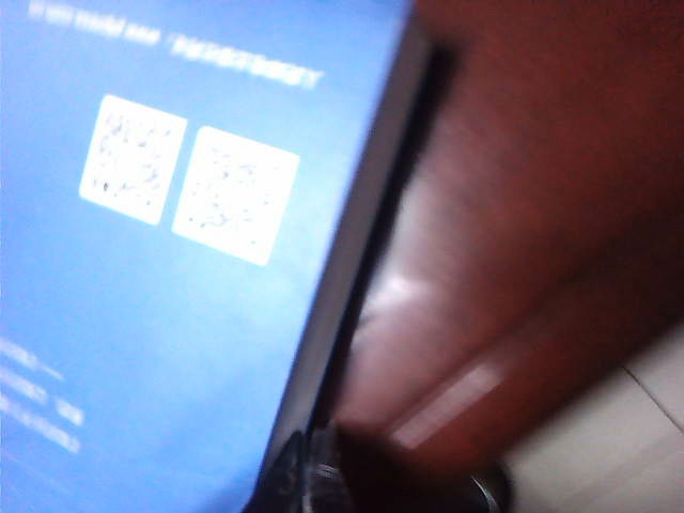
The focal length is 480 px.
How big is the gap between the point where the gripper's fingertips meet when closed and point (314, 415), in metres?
0.017

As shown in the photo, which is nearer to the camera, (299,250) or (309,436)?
(299,250)

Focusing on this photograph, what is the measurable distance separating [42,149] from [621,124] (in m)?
0.109

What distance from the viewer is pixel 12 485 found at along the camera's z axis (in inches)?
4.19

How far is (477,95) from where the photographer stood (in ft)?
0.326

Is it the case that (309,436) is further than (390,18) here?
Yes

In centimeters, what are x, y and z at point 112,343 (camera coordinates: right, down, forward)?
(-4.5, 1.7, 9.4)

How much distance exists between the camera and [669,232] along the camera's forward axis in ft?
0.293

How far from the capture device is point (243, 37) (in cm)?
8.4

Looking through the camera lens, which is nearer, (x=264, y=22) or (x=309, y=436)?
(x=264, y=22)

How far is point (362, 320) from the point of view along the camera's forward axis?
0.109 m

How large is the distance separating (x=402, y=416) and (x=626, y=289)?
52 millimetres

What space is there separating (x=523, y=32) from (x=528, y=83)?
0.40 inches

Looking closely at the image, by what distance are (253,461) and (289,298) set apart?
3.1 cm

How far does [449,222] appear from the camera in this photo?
102mm

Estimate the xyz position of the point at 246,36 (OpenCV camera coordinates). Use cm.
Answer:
(-1.8, -3.8, 8.4)

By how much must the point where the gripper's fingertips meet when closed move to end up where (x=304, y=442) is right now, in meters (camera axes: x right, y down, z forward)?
(0.000, -0.001, -0.002)

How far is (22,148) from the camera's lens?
9.5 cm

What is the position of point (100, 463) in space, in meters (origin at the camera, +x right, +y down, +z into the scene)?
(-0.050, 0.042, 0.099)

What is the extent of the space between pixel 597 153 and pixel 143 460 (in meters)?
0.105

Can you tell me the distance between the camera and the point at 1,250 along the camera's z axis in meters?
0.098

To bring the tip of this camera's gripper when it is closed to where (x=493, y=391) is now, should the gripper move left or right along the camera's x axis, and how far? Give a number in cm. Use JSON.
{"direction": "right", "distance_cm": 3.9}

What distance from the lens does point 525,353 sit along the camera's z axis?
0.098m
